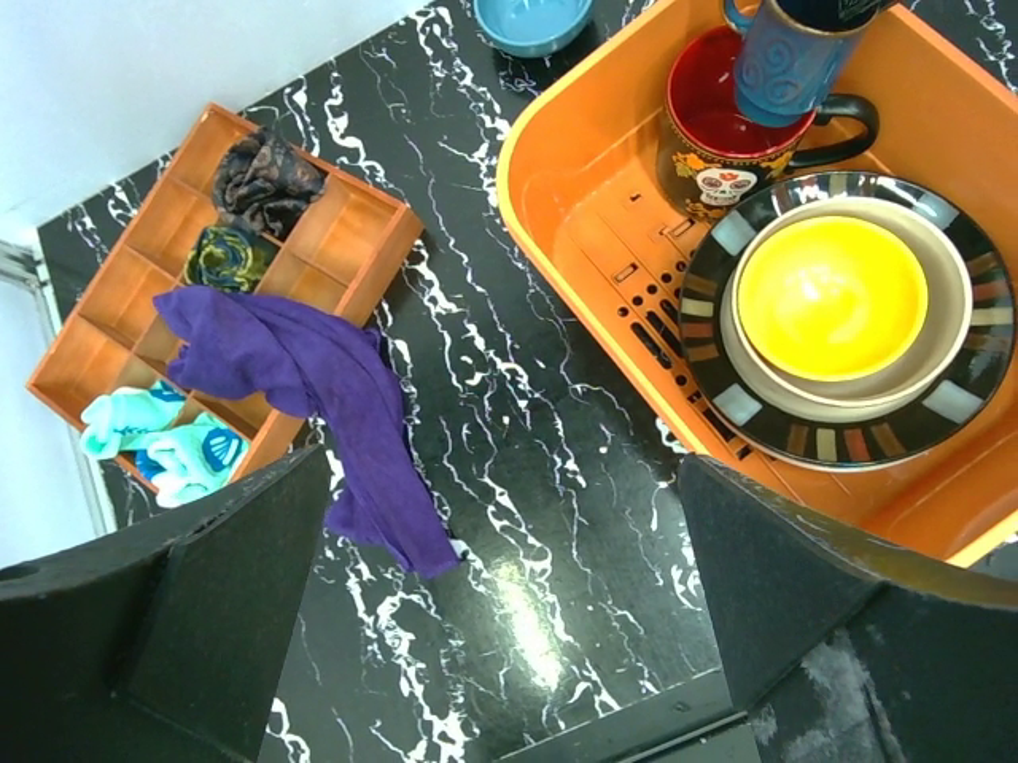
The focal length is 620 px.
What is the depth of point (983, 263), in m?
0.431
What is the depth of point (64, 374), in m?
0.635
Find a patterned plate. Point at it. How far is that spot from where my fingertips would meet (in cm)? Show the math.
Where the fingertips would meet: at (503, 467), depth ≈ 14.9 cm
Patterned plate: at (882, 441), depth ≈ 42.7 cm
Ahead = object depth − fingertip depth = 42.7 − 14.9 = 27.8 cm
Right of the fingertips ≈ 25.9 cm
Down from the fingertips ≈ 1.8 cm
Distance = √(ahead² + right² + down²) = √(27.8² + 25.9² + 1.8²) = 38.0 cm
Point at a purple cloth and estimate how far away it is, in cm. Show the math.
Pixel: (274, 345)
Edges: (200, 287), (434, 509)
Apparent span = √((434 − 200)² + (509 − 287)²) = 323 px
Actual span ≈ 28.5 cm
Depth = focal length × actual span ÷ apparent span = 620 × 28.5 ÷ 323 = 54.7 cm
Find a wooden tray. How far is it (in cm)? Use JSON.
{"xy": [338, 263], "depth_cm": 62.0}
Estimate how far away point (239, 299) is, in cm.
55.4
